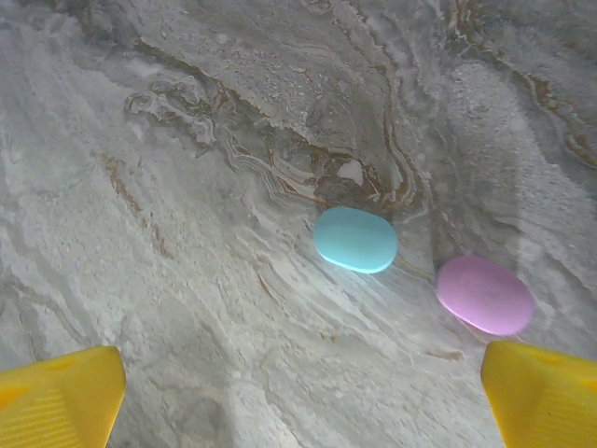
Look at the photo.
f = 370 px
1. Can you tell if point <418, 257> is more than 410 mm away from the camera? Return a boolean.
False
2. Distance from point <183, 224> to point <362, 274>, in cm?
15.4 cm.
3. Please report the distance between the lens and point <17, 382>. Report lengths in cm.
7.2 cm.
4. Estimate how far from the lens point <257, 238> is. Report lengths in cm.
29.2 cm.
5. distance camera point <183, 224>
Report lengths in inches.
12.1 in.
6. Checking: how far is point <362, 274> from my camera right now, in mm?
271 mm.
